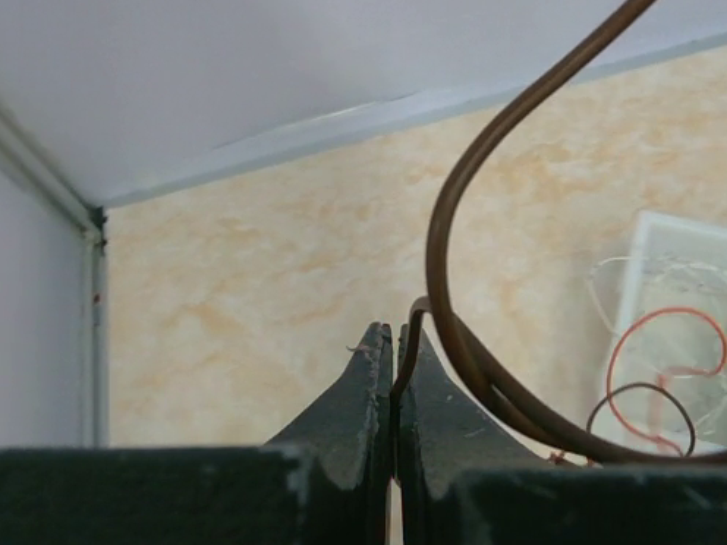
Compare the depth of the spot at pixel (463, 136) and the spot at pixel (525, 274); which is closer to the camera?
=> the spot at pixel (525, 274)
Tell me how far into the scene the spot at pixel (129, 432) sits, measured from the camera. Use cm.
=> 55.3 centimetres
From the camera, how far is the spot at pixel (46, 381) in cm?
=> 57.7 centimetres
Estimate the camera's range to the spot at pixel (502, 239). Use cm.
=> 58.5 centimetres
distance camera the spot at pixel (170, 347)
Use cm.
=> 58.7 centimetres
What is the Euclidean distance between the spot at pixel (502, 239) and the spot at pixel (208, 100) in cm?
=> 31.8 centimetres
The spot at pixel (463, 136) from the spot at pixel (170, 347), distance in cm?
=> 35.5 centimetres
